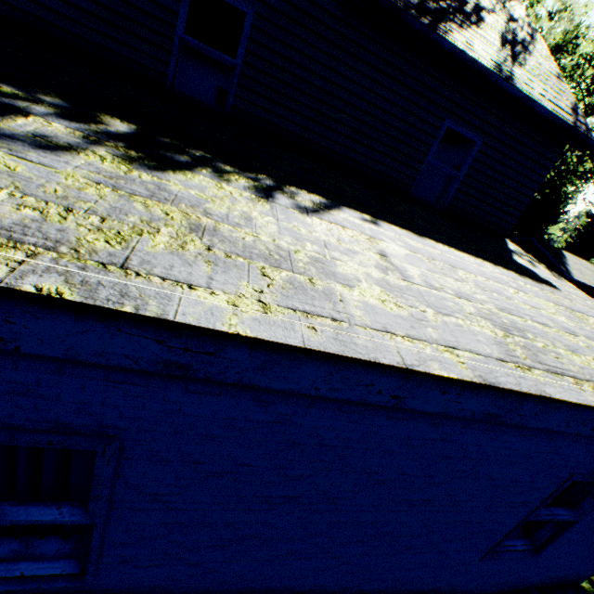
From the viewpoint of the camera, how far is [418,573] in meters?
3.31

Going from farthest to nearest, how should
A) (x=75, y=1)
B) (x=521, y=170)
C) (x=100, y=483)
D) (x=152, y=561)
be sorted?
(x=521, y=170) → (x=75, y=1) → (x=152, y=561) → (x=100, y=483)

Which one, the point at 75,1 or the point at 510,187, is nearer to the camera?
the point at 75,1

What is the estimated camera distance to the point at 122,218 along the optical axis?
5.19ft

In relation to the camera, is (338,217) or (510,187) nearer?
(338,217)

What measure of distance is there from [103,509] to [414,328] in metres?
2.23

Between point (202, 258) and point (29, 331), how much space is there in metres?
0.77

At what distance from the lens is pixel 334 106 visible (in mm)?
5473

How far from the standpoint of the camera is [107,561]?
6.88 ft

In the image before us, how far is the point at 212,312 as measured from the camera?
4.26 ft

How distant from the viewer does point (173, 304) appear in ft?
4.07

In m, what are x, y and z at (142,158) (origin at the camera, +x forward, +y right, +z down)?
(2.31, -1.20, -1.08)

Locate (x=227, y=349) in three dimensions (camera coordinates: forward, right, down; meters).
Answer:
(1.40, -0.33, 0.25)

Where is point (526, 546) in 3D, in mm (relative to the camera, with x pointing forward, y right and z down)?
(3768, 2914, 3161)

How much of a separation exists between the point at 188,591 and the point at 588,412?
3.57 m

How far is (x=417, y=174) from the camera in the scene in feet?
20.8

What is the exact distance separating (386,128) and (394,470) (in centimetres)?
591

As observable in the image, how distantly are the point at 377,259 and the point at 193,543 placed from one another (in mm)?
2652

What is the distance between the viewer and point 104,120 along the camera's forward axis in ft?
8.65

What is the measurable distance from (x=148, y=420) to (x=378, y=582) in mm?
3361

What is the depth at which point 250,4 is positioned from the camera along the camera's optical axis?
462 cm

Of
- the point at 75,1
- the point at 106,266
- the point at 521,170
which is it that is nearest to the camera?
the point at 106,266

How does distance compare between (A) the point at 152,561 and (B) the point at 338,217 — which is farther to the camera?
(B) the point at 338,217
